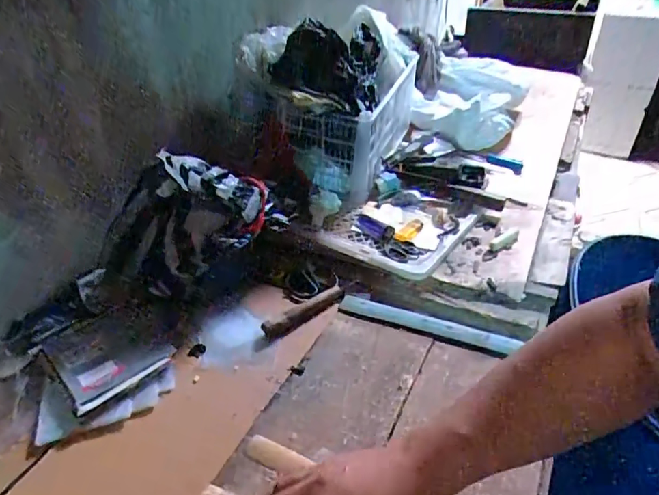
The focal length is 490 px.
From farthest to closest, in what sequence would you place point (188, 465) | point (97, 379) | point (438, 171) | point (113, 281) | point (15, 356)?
point (438, 171) → point (113, 281) → point (15, 356) → point (97, 379) → point (188, 465)

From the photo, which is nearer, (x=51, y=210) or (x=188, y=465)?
(x=188, y=465)

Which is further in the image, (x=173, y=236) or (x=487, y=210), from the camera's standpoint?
(x=487, y=210)

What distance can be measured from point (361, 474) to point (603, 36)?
8.974 ft

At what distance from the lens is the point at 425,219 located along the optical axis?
964 mm

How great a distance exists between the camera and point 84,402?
0.64 metres

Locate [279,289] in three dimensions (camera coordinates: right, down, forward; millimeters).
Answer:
(-84, 71, 830)

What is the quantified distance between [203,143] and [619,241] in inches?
36.33

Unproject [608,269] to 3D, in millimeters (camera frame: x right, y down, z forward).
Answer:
(593, 46, 1027)

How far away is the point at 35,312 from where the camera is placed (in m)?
0.76

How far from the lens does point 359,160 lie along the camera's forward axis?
1003mm

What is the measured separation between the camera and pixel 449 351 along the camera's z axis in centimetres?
65.1

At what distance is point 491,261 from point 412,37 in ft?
2.18

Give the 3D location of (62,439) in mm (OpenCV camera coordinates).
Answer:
(-331, 237, 617)

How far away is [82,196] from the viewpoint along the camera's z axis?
0.76m

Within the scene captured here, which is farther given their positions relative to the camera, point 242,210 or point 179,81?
point 179,81

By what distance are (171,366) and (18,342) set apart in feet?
0.81

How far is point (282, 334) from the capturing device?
2.464 ft

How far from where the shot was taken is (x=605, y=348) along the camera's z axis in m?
0.36

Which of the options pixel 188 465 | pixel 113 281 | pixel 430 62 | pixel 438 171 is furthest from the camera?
pixel 430 62

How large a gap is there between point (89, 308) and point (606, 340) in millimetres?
739

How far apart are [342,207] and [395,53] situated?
38.7cm

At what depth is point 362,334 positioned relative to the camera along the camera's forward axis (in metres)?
0.69
